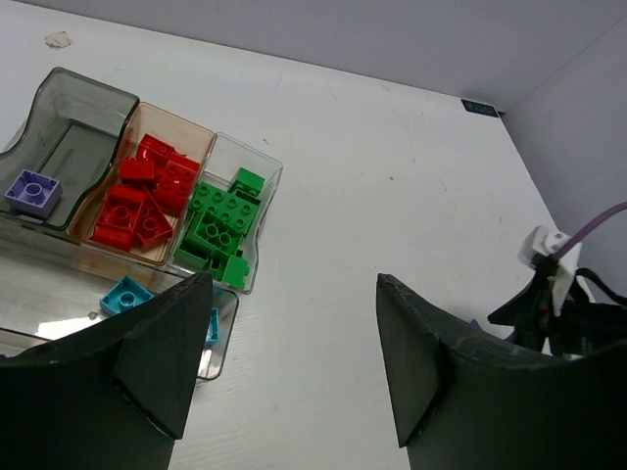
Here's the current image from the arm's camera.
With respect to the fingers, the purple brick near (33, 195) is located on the left.
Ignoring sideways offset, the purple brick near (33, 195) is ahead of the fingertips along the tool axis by 16 cm.
